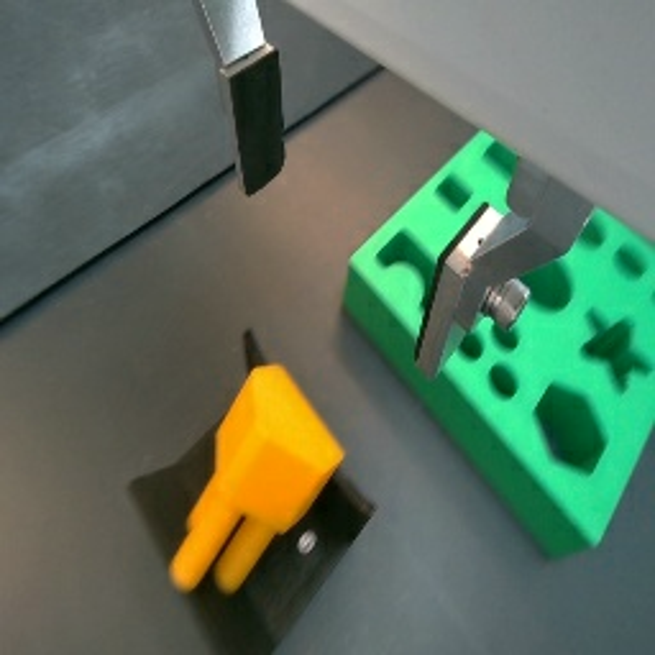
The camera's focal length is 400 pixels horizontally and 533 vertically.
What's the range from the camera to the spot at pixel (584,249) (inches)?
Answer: 14 inches
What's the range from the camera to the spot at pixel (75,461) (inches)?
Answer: 12 inches
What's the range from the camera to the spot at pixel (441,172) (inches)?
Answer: 15 inches
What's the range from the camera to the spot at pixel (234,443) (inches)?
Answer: 9 inches
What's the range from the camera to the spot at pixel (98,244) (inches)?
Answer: 14 inches
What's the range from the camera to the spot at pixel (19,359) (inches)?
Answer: 13 inches
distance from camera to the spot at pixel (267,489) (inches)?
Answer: 8 inches
